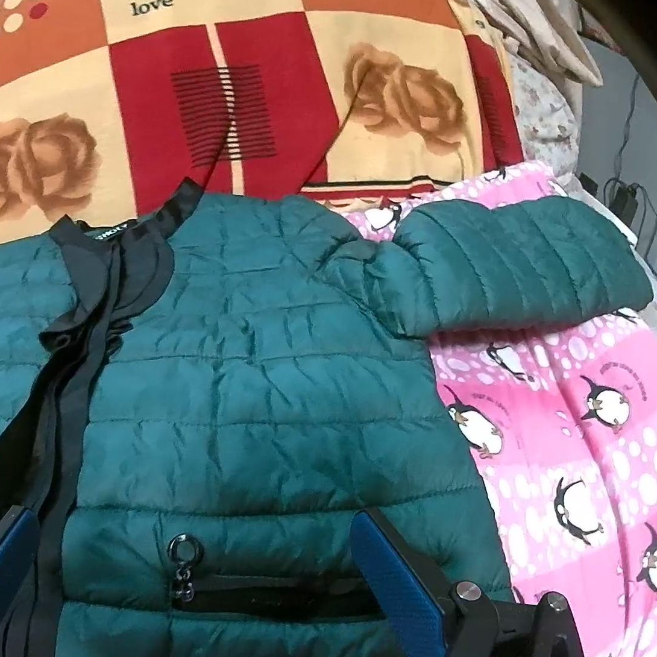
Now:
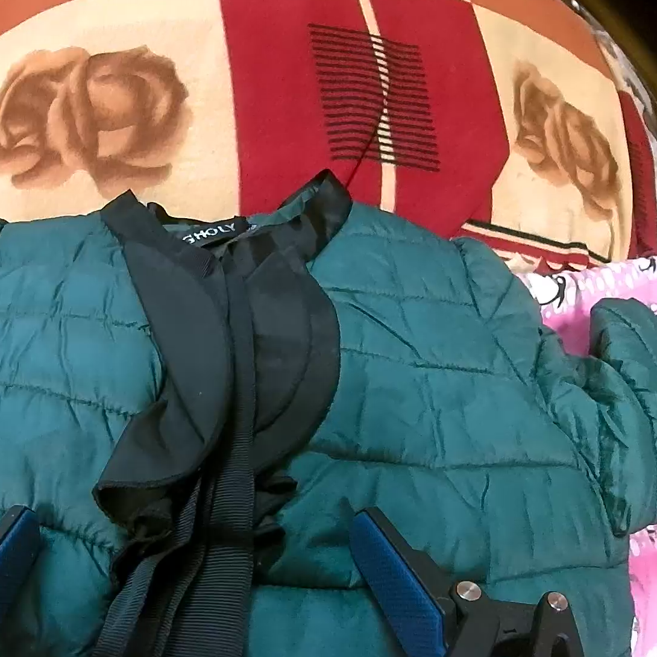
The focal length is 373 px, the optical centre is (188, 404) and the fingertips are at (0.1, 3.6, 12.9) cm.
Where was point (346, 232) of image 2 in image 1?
[195, 213]
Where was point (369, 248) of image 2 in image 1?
[208, 219]
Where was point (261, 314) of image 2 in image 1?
[130, 266]
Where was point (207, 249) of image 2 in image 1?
[109, 241]
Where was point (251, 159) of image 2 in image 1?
[140, 180]
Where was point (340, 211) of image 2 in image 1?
[193, 201]
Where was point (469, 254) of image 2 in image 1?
[283, 205]
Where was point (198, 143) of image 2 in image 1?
[106, 176]
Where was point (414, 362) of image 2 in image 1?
[223, 274]
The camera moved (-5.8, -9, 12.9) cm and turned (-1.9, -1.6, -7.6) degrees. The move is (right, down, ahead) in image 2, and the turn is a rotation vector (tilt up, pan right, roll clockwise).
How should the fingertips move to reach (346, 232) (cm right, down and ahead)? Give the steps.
In image 1: (195, 213)
Lens distortion: too large to triangulate
Depth by eye ≈ 20.4 cm
Right of the camera ≈ 10.1 cm
Down from the camera ≈ -10.9 cm
From the fingertips = (right, down, depth) - fingertips = (10.1, -10.9, 20.4) - (0.1, 3.6, 12.9) = (10.0, -14.5, 7.5) cm
Between the fingers? no
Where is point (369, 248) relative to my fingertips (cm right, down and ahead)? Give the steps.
In image 1: (208, 219)
Lens distortion: too large to triangulate
Depth by eye ≈ 19.5 cm
Right of the camera ≈ 11.0 cm
Down from the camera ≈ -9.5 cm
From the fingertips = (right, down, depth) - fingertips = (11.0, -9.5, 19.5) - (0.1, 3.6, 12.9) = (10.9, -13.1, 6.6) cm
Between the fingers? no
